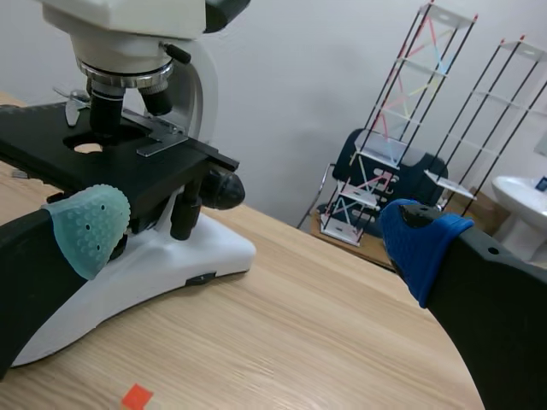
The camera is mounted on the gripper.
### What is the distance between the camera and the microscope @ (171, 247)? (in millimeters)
376

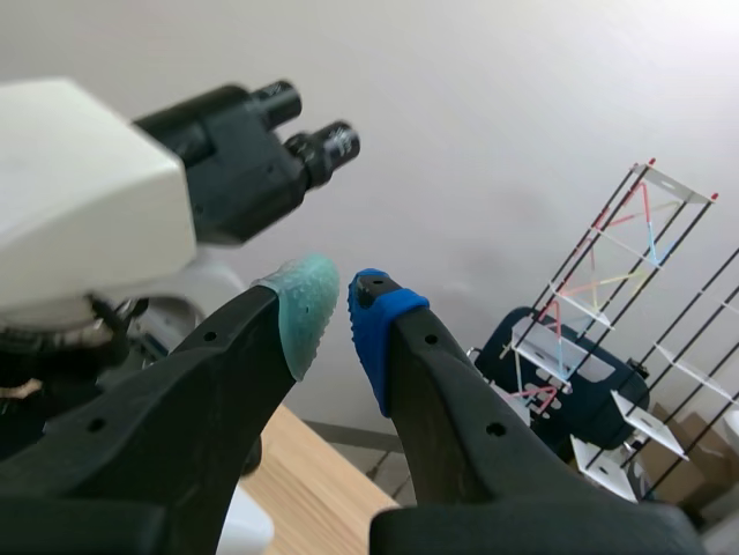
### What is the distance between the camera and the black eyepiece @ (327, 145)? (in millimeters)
283

